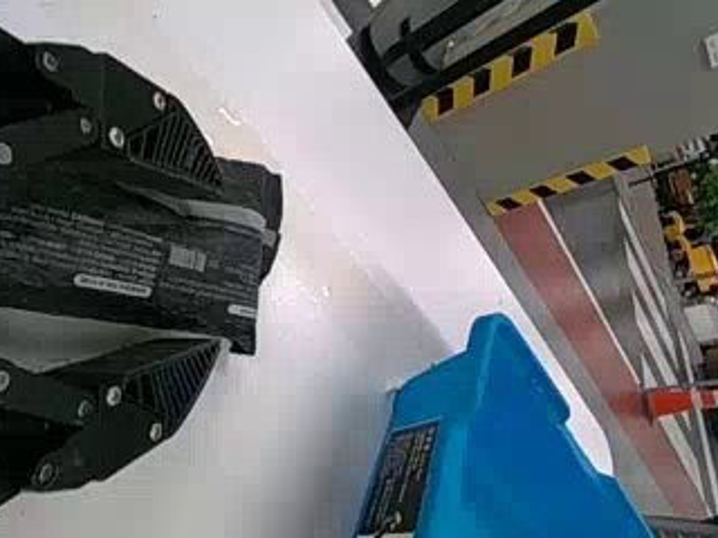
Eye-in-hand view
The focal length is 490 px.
Euclidean the black packet at (115, 254)–the point at (481, 299) - 35.2 centimetres
true distance the point at (23, 480) to the point at (75, 252) - 6.2 centimetres
nearer item, the black packet at (115, 254) vs the point at (611, 274) - The black packet at (115, 254)
range to the point at (16, 202) - 13.4 centimetres
closer: the point at (494, 377) or the point at (75, 252) - The point at (75, 252)
